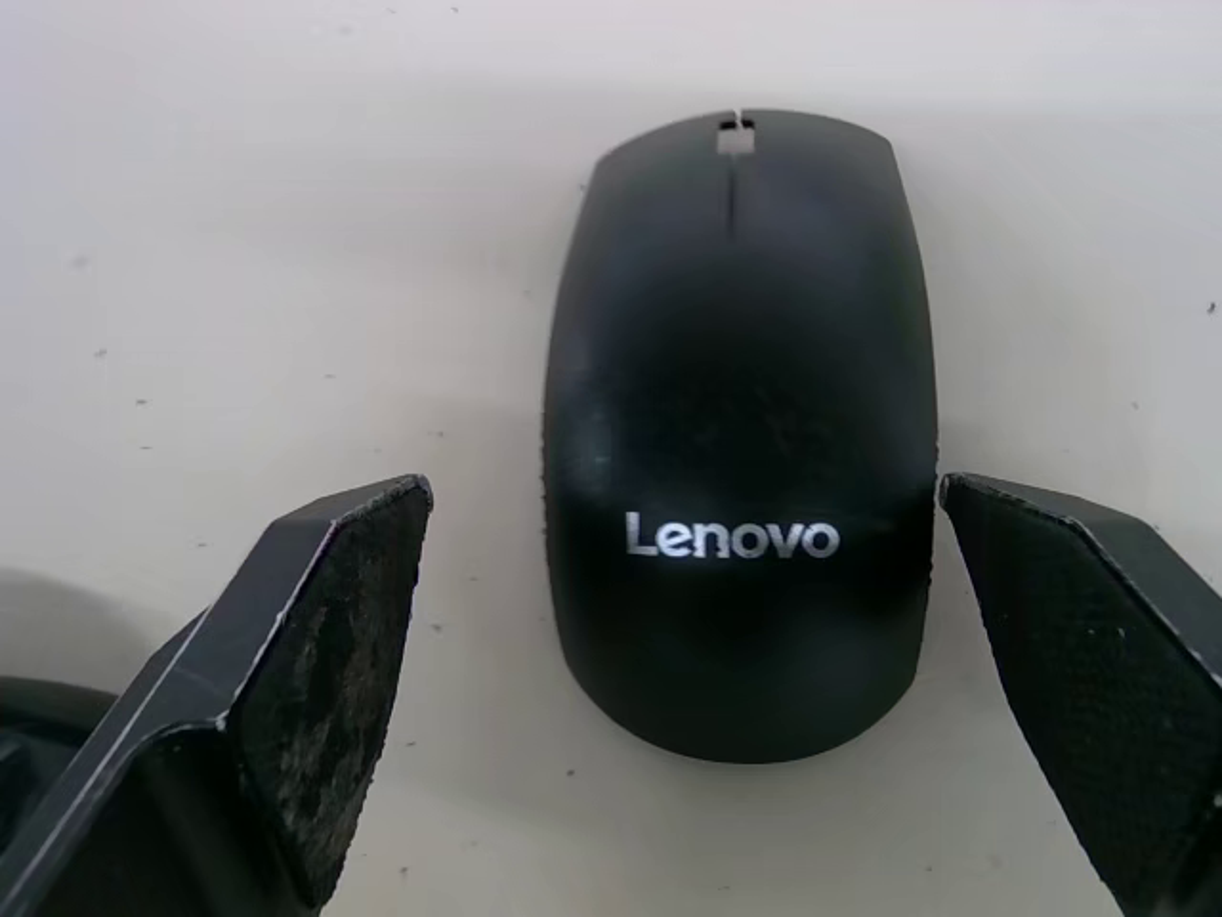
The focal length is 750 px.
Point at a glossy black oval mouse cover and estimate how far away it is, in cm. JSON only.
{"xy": [739, 411], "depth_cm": 9.8}
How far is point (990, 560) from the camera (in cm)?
9.3
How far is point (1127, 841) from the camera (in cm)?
6.5
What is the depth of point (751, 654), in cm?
9.3
